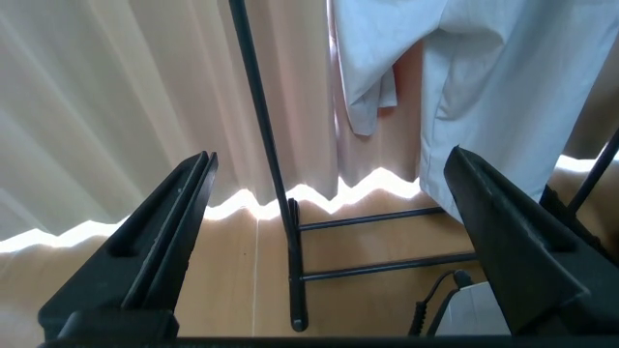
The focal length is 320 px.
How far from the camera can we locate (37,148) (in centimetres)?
89.3

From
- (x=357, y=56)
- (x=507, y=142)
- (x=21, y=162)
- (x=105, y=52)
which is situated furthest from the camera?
(x=21, y=162)

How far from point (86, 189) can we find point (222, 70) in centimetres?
64.3

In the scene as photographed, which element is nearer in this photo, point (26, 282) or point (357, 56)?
point (357, 56)

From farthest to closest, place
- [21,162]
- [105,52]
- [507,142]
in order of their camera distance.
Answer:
1. [21,162]
2. [105,52]
3. [507,142]

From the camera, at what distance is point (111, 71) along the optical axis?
77.0 cm

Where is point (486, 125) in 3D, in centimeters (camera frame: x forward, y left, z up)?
(52.8, -31.3, 8.2)

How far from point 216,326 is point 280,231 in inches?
12.57

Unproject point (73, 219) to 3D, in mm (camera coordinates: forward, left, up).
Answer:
(1114, 807, -164)

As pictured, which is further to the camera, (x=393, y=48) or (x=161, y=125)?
(x=161, y=125)

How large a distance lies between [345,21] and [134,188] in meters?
0.829

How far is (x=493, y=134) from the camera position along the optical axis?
51.1 cm

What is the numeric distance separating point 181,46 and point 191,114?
0.567 ft

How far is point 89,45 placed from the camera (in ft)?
2.374

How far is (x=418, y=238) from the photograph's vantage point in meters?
0.899

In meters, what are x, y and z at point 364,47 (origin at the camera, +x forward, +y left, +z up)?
(0.580, -0.115, 0.232)

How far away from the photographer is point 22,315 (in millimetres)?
934

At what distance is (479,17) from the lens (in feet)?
1.334

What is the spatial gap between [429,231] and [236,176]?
2.009 feet

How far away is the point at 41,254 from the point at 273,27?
1.092m

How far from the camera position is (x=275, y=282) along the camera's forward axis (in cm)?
87.1

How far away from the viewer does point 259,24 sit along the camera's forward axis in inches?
27.88

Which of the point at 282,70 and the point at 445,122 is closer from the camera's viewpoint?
the point at 445,122
